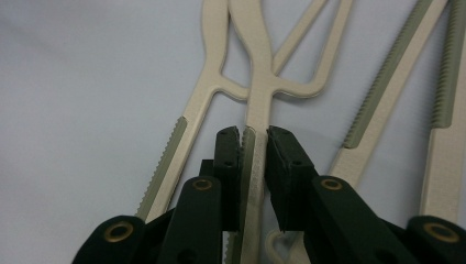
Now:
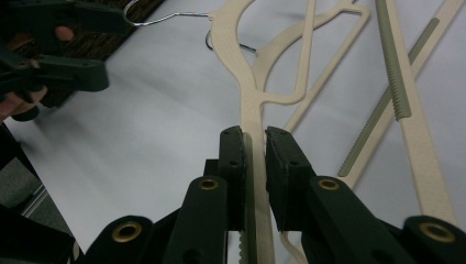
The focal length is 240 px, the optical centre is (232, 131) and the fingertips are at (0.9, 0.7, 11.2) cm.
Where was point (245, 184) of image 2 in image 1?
[240, 184]
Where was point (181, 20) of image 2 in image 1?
out of view
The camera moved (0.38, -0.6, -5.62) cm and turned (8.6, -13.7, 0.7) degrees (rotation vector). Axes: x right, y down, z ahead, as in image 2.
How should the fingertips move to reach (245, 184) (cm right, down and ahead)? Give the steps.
In image 1: (240, 184)
Lens distortion: small
Corrected for the turn = (240, 184) rotated by (-8.6, 13.7, -0.7) degrees = (302, 226)
Shift in x = 302 − 245 = 57 px
Pixels from centre = 302 − 232 = 70 px
Depth = (focal length × move right − pixels from centre × move ahead) / shift = (240 × 0.38 − 70 × (-5.62)) / 57 = (91.2 − (-393.4)) / 57 = 484.6 / 57 = 8.5 cm
Right of the camera = (x − centre x) × depth / focal length = (245 − 232) × 8.5 / 240 = 0.5 cm
Down from the camera = (y − centre y) × depth / focal length = (184 − 131) × 8.5 / 240 = 1.9 cm
From the fingertips = (right, down, depth) − fingertips = (0.5, 1.9, 8.5) − (0.9, 0.7, 11.2) = (-0.4, 1.2, -2.7) cm
Between the fingers? maybe
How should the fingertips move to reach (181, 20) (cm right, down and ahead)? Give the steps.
In image 1: out of view, so can't triangulate
Depth ≈ 30.9 cm
Right of the camera = (x − centre x) × depth / focal length = (181 − 232) × 30.9 / 240 = -6.6 cm
Down from the camera = (y − centre y) × depth / focal length = (20 − 131) × 30.9 / 240 = -14.3 cm
From the fingertips = (right, down, depth) − fingertips = (-6.6, -14.3, 30.9) − (0.9, 0.7, 11.2) = (-7.5, -15.0, 19.7) cm
Between the fingers? no
